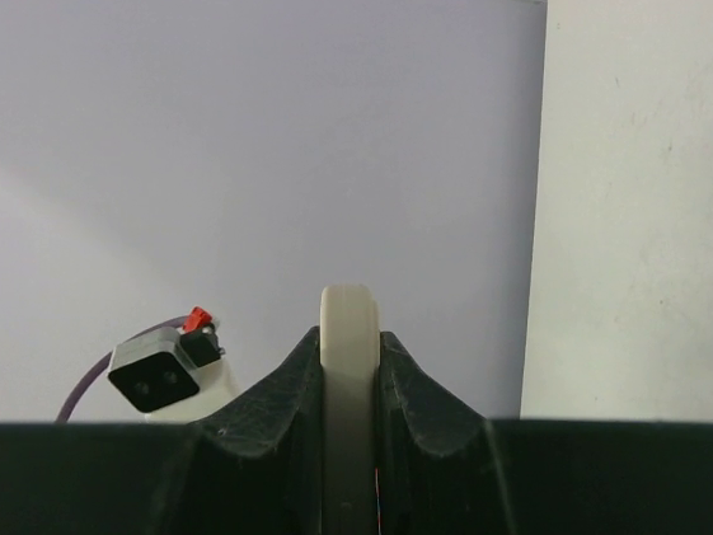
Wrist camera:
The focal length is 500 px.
From the look of it, the surface at (383, 225) is 79.0 centimetres from the camera.
Checking the surface at (698, 294) against the surface at (282, 337), the one with less depth is the surface at (698, 294).
The distance between the lens and the surface at (417, 43) is 79.0 centimetres.
In camera coordinates, the surface at (455, 425) has a depth of 7.7 centimetres.
The surface at (249, 296) and the surface at (698, 294) sit about 57.4 centimetres from each other.
Of the surface at (339, 460) and the surface at (249, 296), nearest the camera position is the surface at (339, 460).
